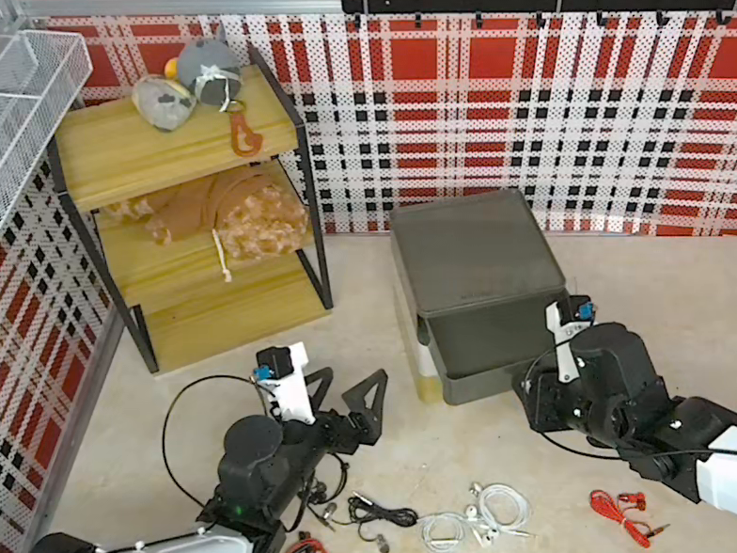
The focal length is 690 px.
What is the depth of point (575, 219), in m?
1.282
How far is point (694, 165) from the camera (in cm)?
118.4
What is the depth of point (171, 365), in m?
1.067
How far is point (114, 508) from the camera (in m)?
0.945
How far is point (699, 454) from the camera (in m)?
0.570
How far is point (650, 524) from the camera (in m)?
0.902
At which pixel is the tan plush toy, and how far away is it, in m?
(247, 215), 0.898 m
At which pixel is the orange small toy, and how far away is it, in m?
(244, 141), 0.874 m
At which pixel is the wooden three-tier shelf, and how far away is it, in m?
(203, 235), 0.955 m
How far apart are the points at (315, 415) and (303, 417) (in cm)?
1.6
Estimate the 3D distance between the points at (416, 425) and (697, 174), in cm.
65.3
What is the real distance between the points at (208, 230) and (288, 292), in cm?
22.9
